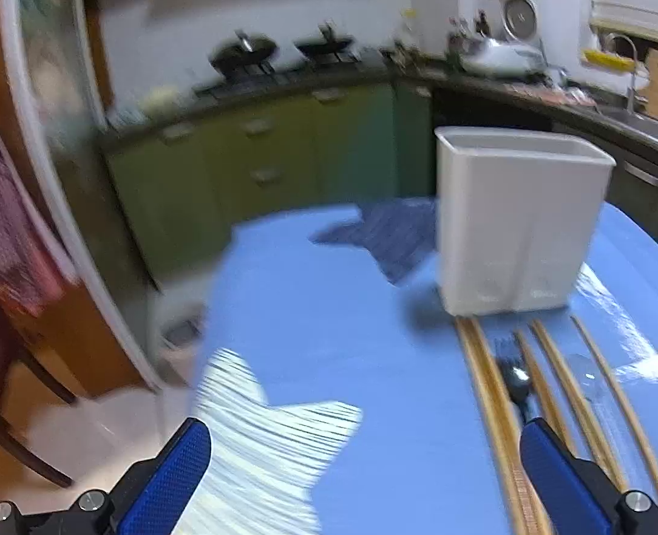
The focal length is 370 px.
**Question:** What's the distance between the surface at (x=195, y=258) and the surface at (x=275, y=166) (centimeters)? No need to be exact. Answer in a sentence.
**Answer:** The distance separating the surface at (x=195, y=258) and the surface at (x=275, y=166) is roughly 56 cm.

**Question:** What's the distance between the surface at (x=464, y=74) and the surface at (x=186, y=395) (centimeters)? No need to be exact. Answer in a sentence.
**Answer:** The distance separating the surface at (x=464, y=74) and the surface at (x=186, y=395) is roughly 166 cm.

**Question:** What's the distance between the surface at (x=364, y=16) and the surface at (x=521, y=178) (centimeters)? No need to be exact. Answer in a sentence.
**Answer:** The distance separating the surface at (x=364, y=16) and the surface at (x=521, y=178) is roughly 213 cm.

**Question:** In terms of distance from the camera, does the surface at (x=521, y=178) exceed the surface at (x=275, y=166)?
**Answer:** no

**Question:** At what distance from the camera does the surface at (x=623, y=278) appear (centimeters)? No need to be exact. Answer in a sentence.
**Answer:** From where the picture was taken, the surface at (x=623, y=278) is about 35 cm away.

